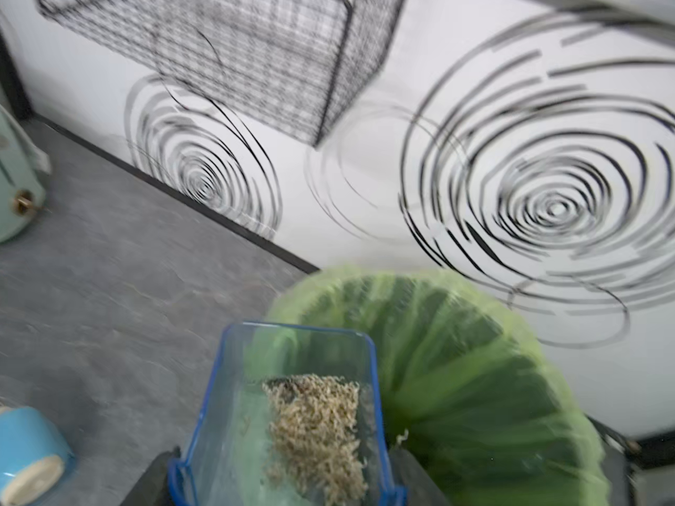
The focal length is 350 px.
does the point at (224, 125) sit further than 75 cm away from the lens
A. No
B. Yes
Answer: A
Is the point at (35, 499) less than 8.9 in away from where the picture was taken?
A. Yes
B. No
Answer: B
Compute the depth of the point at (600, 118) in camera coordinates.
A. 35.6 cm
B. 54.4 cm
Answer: A
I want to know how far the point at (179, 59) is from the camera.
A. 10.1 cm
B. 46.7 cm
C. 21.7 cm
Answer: B
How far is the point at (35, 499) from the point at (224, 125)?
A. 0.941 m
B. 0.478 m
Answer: B
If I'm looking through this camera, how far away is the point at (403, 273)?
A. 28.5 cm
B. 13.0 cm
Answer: A
